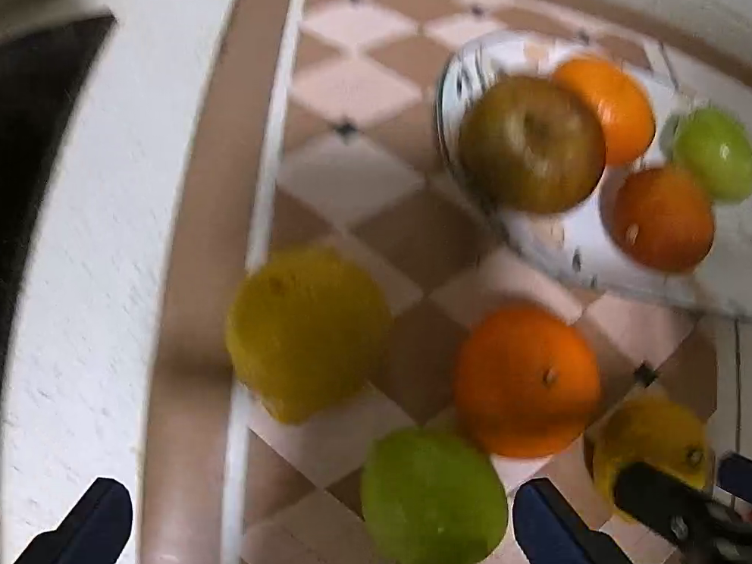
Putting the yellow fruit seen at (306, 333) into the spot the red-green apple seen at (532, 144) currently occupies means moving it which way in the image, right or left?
right
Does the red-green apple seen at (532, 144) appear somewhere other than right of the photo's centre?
no
